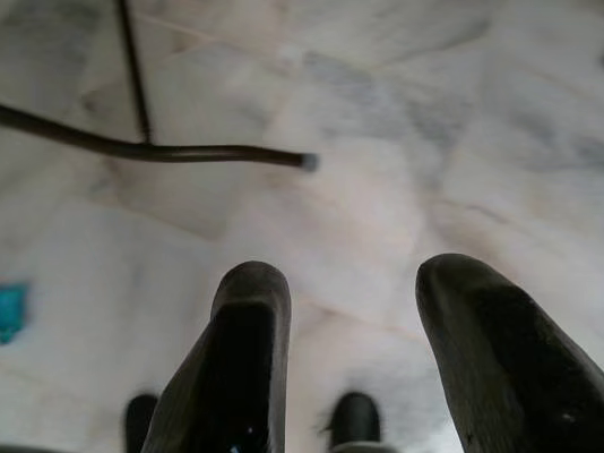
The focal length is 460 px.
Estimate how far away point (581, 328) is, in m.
0.61
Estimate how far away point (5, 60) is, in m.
0.82
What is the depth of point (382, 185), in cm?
65.5
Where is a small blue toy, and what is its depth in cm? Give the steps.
Location: (5, 309)
Endpoints: (3, 283), (3, 344)
Span in the image = 344 - 283 = 61 px
Actual span ≈ 9.0 cm
Distance from the camera = focal length × actual span / span in the image = 460 × 9.0 / 61 = 67.9 cm
